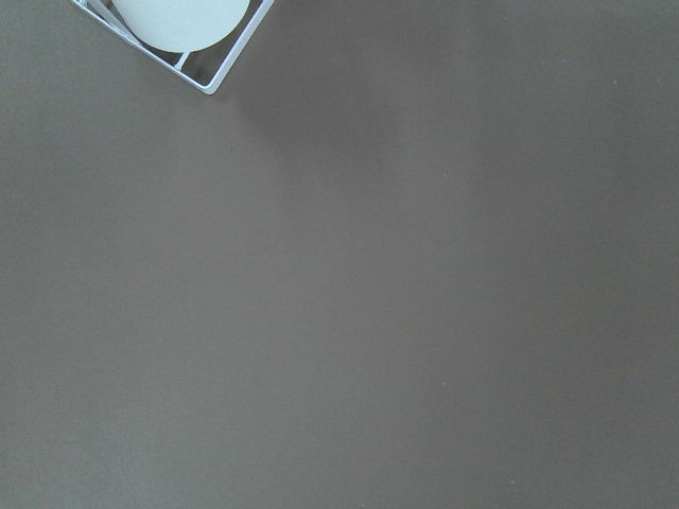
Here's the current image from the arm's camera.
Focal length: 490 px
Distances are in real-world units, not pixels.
Quick check: how far is pixel x=323, y=477 from pixel x=458, y=322?
=> about 15.2 cm
depth from camera for pixel x=556, y=160
=> about 36.2 cm
Estimate how far from the lens pixel x=388, y=309 is.
=> about 36.3 cm
what's the real distance pixel x=388, y=309 to pixel x=628, y=173
=> about 20.3 cm
